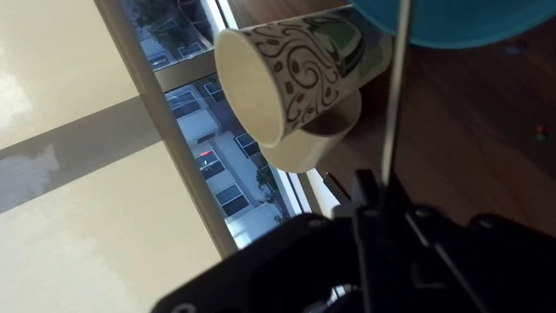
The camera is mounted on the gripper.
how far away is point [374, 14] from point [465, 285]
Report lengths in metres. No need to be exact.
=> 0.15
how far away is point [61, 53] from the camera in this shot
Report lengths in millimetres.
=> 666
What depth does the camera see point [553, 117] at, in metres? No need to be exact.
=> 0.21
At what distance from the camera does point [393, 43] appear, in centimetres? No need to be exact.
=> 29
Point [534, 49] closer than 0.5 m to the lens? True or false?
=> True.
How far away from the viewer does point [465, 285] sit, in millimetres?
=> 86
